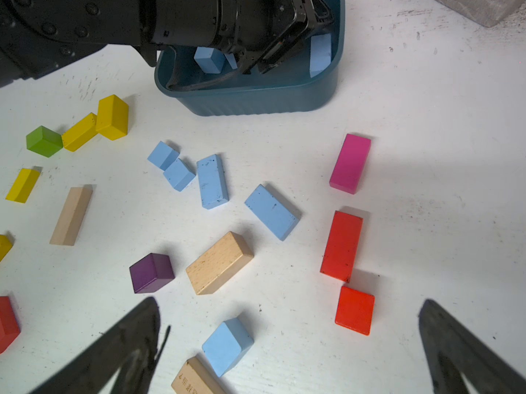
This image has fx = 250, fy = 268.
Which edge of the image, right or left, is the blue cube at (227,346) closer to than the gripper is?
left

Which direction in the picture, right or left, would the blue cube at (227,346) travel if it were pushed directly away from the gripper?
left

